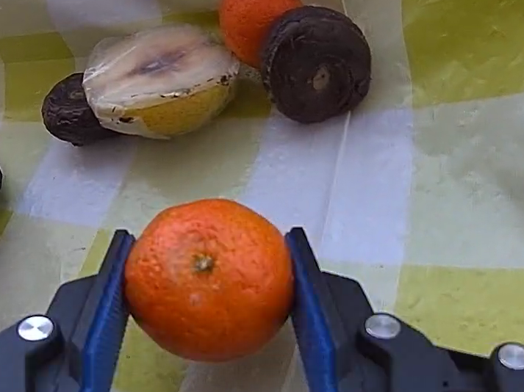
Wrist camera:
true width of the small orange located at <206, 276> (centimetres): 3.8
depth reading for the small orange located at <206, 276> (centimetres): 9.3
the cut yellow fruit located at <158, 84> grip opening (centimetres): 5.9
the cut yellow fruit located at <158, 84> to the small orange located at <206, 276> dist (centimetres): 9.2
